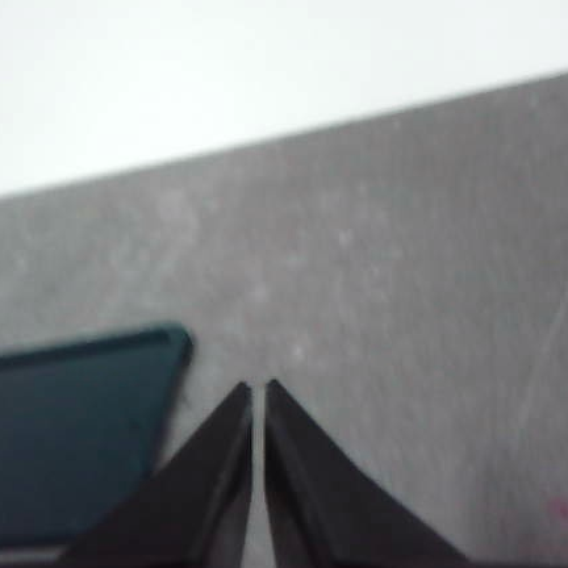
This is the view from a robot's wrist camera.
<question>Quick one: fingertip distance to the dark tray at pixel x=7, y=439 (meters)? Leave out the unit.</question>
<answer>0.302</answer>
